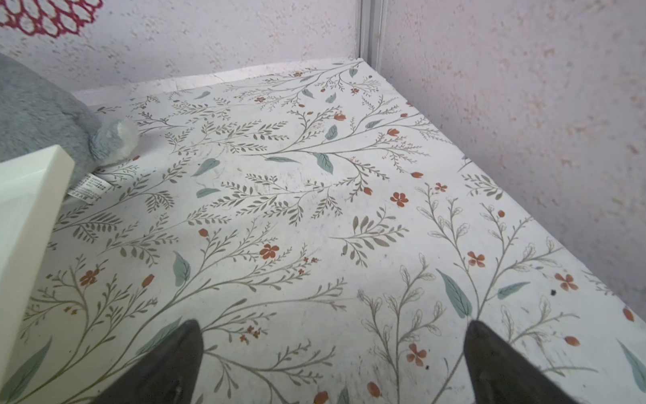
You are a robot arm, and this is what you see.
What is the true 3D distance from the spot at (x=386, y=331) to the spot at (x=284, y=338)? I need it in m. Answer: 0.067
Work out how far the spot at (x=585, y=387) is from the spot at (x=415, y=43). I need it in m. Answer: 0.394
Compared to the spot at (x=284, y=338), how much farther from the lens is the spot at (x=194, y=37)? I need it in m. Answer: 0.233
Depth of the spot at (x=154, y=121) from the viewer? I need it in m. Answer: 0.367
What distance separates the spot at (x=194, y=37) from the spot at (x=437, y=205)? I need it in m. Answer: 0.427
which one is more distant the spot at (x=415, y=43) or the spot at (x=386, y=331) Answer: spot at (x=415, y=43)
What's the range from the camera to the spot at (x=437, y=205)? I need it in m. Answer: 0.247
